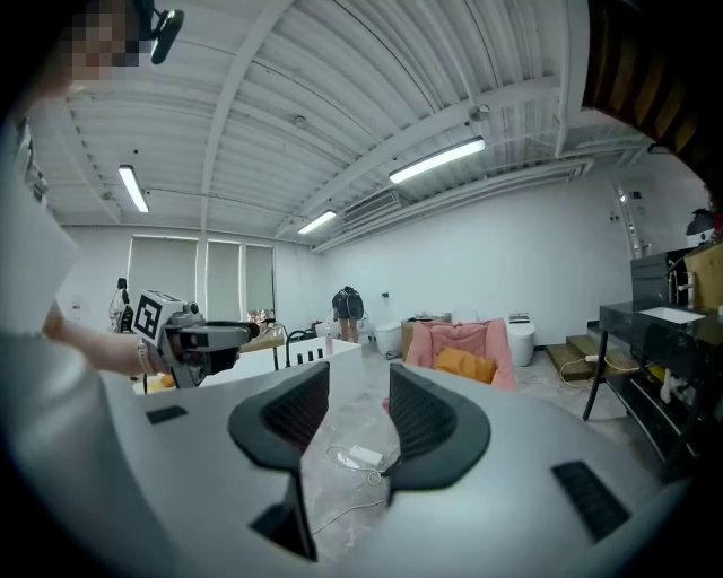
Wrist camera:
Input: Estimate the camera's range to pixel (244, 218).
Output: Roughly 3.16 m from the viewpoint.
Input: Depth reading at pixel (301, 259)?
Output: Around 4.78 m.
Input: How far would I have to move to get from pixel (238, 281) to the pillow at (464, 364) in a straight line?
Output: It comes to 4.52 m.
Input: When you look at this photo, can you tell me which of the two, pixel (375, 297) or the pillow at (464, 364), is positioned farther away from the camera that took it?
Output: Looks like pixel (375, 297).
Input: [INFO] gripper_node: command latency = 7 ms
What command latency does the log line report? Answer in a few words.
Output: 7 ms
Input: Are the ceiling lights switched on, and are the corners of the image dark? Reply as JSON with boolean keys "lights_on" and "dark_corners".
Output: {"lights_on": true, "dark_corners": true}
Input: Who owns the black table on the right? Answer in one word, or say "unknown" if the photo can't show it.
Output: Unknown
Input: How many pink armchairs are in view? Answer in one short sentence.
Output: There is one pink armchair in view.
